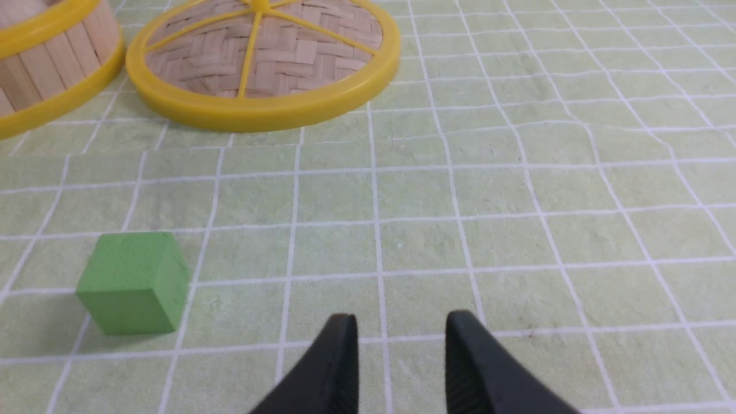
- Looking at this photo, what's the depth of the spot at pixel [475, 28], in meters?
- 0.463 m or so.
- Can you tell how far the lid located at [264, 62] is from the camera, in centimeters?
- Close to 36.0 cm.
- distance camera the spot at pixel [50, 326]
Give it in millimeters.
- Roughly 247 mm from the viewpoint.
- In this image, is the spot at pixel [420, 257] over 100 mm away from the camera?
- Yes
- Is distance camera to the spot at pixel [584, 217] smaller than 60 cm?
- Yes
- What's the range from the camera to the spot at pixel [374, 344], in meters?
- Approximately 0.235 m.
